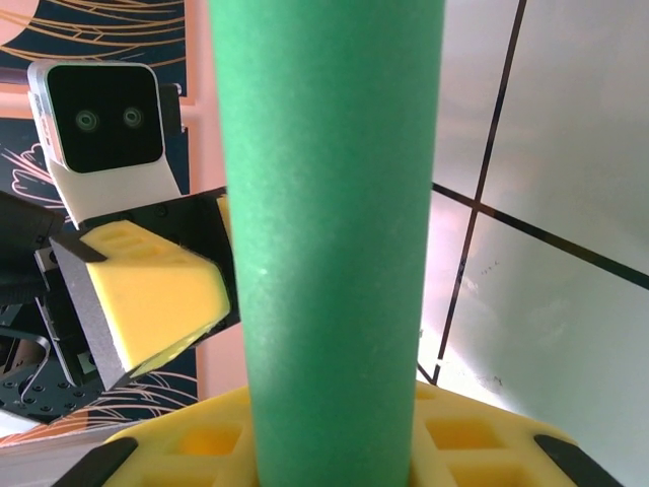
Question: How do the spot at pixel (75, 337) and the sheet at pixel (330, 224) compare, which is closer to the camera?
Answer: the sheet at pixel (330, 224)

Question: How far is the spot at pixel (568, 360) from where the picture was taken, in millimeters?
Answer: 137 mm

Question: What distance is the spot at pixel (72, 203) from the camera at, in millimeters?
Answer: 164 mm

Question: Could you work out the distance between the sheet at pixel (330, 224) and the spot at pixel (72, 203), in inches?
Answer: 6.3 in

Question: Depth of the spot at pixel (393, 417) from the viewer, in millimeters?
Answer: 52 mm

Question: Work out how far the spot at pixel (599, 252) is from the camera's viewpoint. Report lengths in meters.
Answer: 0.125 m

